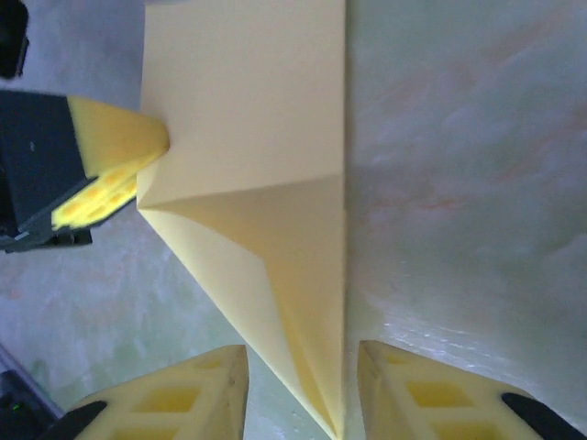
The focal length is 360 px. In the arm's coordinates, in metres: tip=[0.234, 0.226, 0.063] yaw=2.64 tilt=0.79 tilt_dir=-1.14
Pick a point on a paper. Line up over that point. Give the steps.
Paper: pixel (243, 77)
Where the gripper would land: (389, 316)
Gap right in the picture ≈ -0.063 m
Gap up in the picture ≈ 0.103 m
Picture right, in the arm's axes = (cos(yaw), sin(yaw)) = (cos(2.64), sin(2.64)) = (-0.877, 0.481)
Picture up, in the arm's axes = (-sin(yaw), cos(yaw)) = (-0.481, -0.877)
Move = gap right * picture right + gap up * picture up = -0.063 * (-0.877, 0.481) + 0.103 * (-0.481, -0.877) = (0.006, -0.121) m
New position = tip + move = (0.234, 0.226) + (0.006, -0.121) = (0.240, 0.105) m
Distance to move = sqrt(0.006^2 + (-0.121)^2) = 0.121 m
Already lined up (within 0.02 m)? 0.121 >= 0.02, so no
